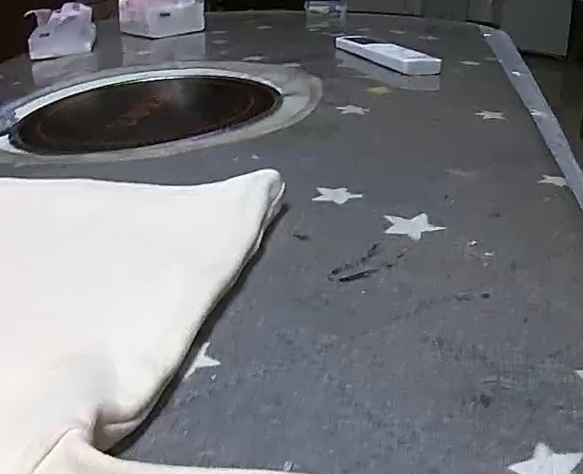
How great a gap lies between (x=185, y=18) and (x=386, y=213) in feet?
2.118

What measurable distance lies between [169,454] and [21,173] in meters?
0.297

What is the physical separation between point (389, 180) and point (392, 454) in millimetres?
221

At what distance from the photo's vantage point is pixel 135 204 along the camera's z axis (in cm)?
33.7

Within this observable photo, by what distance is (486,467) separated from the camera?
185mm

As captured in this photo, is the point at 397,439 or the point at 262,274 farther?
the point at 262,274

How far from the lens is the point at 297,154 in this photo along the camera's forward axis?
1.397ft

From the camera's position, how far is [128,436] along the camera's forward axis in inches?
7.81

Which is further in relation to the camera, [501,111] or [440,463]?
[501,111]

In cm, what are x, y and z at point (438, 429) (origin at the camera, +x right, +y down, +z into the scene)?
(4.8, 6.1, 20.0)

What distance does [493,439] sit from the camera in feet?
0.640

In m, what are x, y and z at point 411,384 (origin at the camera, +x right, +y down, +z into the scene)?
(0.042, 0.051, 0.221)

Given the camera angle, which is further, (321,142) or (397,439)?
(321,142)

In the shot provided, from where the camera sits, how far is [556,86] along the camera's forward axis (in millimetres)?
3556

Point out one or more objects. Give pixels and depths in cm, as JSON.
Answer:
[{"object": "round dark hotplate", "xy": [148, 113], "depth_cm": 54.8}, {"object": "long table", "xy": [401, 314], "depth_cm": 25.9}]

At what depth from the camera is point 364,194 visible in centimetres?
36.6

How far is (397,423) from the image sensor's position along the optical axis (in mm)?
202

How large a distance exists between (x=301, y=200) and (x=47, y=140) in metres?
0.255
